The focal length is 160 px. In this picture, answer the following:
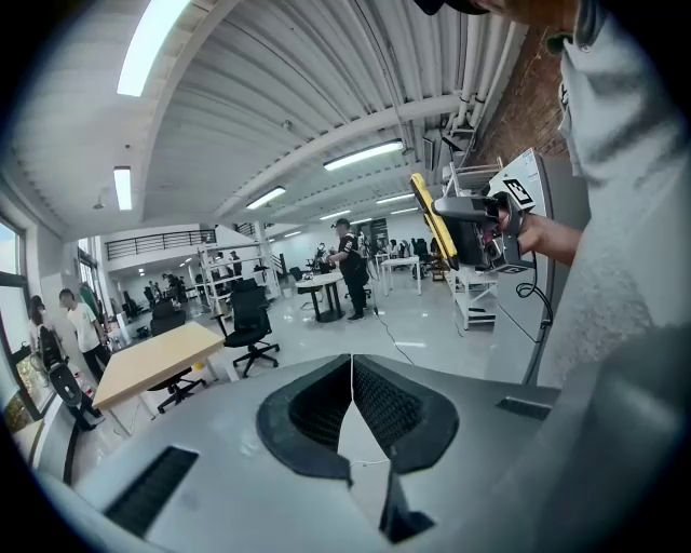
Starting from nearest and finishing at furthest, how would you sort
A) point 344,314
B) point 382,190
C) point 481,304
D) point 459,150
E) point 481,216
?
1. point 481,216
2. point 459,150
3. point 481,304
4. point 344,314
5. point 382,190

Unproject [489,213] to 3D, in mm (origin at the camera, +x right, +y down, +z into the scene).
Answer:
(211, -96, 191)

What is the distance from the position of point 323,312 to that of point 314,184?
3.083 metres

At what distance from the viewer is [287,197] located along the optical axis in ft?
13.580

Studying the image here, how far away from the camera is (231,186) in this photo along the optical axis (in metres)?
2.682

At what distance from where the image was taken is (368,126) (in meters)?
1.672

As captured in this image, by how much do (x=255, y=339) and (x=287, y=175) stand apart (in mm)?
3107

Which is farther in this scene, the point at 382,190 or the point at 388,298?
the point at 382,190

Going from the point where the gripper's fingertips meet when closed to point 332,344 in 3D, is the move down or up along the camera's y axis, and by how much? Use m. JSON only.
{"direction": "down", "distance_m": 0.857}

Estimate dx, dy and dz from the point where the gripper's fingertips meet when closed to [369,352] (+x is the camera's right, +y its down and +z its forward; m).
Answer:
(0.246, 0.843, 1.741)

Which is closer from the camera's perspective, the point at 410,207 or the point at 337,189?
the point at 337,189

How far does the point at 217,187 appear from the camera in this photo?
2.502 metres

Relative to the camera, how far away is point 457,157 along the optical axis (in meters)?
2.225

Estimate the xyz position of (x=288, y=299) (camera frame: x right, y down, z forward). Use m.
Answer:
(-1.833, 0.679, 4.857)

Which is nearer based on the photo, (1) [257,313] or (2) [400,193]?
(1) [257,313]

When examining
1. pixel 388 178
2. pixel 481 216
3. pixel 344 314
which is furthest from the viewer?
pixel 388 178

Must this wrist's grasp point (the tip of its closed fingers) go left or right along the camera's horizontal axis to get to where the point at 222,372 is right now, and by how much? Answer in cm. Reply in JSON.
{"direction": "left", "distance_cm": 167.0}

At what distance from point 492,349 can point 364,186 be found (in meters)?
4.285

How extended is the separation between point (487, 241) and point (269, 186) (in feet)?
13.472

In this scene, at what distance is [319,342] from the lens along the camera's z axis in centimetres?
222.0

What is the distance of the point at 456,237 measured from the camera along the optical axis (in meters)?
0.222

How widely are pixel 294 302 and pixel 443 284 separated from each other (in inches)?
155.90

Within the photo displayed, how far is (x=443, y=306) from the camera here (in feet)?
8.712

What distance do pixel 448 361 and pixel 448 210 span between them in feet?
5.839

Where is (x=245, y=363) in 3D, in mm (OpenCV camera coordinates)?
(-1382, 1155, 1851)

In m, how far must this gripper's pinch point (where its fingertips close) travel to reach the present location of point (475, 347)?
2.084

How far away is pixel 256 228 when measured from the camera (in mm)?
5010
